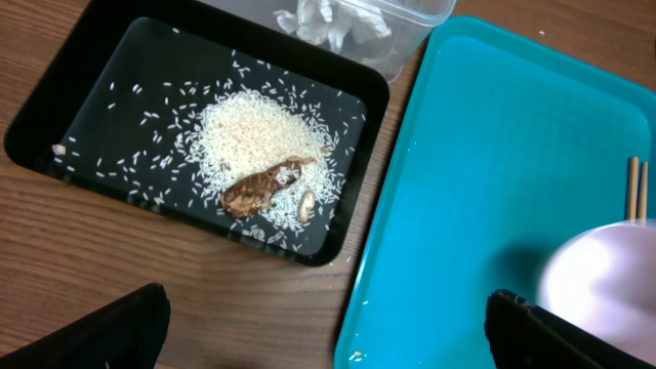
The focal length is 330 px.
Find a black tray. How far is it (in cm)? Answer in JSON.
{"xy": [149, 42], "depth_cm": 31.6}
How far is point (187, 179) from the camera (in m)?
0.294
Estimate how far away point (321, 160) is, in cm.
31.6
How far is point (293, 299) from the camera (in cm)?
28.9
